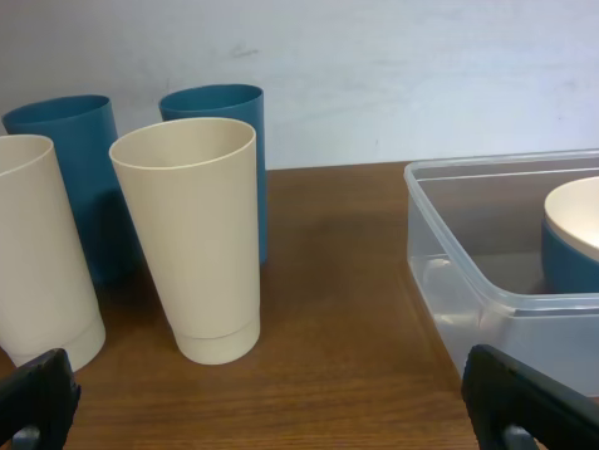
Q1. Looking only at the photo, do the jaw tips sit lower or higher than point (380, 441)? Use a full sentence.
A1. In the photo, the jaw tips appear higher than point (380, 441).

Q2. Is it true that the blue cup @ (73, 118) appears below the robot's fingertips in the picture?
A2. No.

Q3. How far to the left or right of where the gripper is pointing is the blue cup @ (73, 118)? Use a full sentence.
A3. The side offset from the fingertips to the blue cup @ (73, 118) works out to 16.0 centimetres to the left.

